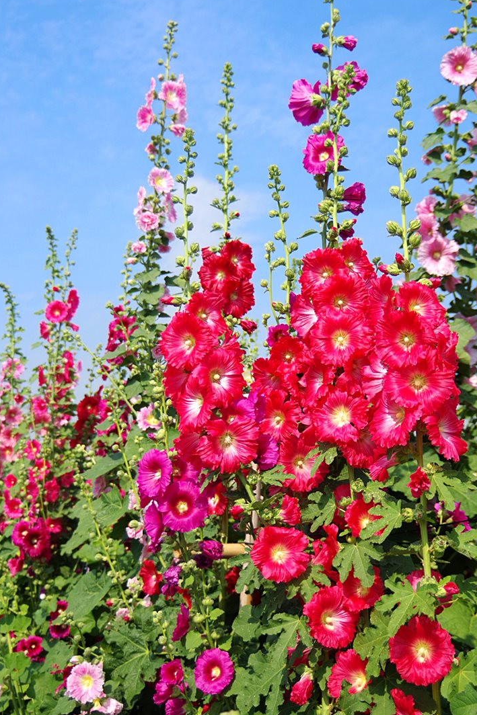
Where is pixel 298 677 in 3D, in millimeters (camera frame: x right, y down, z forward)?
(176, 940, 2028)

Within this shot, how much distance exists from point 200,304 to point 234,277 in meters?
0.18

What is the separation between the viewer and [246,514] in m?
2.14

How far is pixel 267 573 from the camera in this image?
6.02 feet

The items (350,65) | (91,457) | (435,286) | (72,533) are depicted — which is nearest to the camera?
(435,286)

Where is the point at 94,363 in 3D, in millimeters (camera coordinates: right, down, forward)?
(-762, 30, 3637)

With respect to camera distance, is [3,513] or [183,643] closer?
[183,643]

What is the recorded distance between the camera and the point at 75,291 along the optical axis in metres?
4.86

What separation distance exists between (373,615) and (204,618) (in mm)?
580

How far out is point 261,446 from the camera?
208 centimetres

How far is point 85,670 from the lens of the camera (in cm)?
244

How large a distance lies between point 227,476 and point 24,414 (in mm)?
3295

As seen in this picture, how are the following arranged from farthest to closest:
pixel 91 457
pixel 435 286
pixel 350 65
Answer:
pixel 91 457 → pixel 350 65 → pixel 435 286

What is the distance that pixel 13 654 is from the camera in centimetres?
282

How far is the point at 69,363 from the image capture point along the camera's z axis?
4825 millimetres

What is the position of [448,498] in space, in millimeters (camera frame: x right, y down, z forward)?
(492, 330, 1603)

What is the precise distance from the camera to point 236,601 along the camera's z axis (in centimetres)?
287

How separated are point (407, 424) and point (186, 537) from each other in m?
1.09

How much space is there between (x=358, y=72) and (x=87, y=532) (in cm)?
244

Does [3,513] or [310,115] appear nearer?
[310,115]

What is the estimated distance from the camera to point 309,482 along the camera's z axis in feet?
6.44

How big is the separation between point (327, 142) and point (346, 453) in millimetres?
1015

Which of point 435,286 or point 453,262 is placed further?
point 453,262
